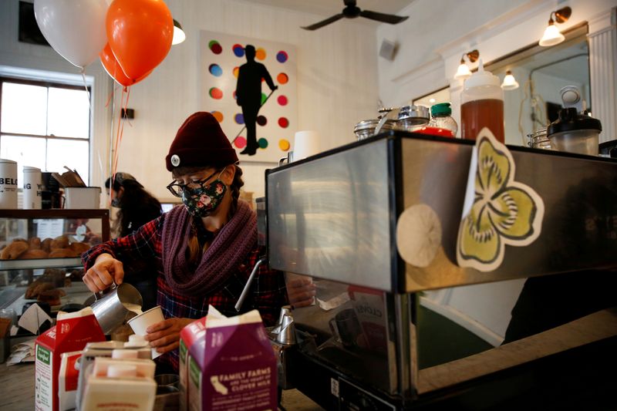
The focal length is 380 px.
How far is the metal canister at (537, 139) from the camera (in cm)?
95.3
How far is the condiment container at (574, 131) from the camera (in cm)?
77.3
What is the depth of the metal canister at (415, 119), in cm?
64.6
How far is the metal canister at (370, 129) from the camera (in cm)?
70.0
